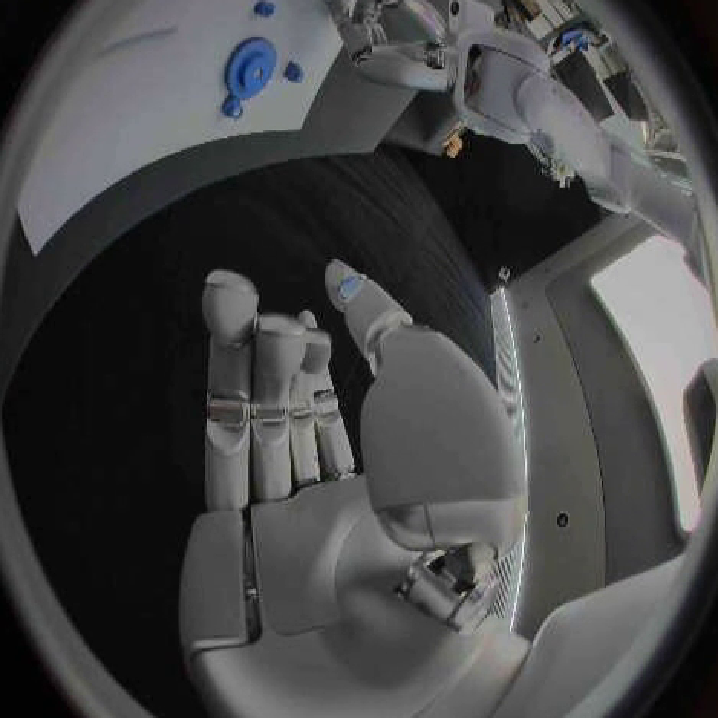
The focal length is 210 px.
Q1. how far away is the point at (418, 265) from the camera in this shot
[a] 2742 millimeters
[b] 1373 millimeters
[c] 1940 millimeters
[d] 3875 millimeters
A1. b

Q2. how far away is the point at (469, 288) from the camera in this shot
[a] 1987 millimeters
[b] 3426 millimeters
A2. a

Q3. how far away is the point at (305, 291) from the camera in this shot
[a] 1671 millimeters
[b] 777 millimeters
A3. b

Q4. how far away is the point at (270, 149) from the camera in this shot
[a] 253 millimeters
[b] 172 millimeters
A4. a

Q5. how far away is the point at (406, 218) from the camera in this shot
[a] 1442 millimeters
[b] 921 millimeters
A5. a

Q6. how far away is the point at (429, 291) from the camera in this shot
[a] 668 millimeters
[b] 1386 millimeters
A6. b

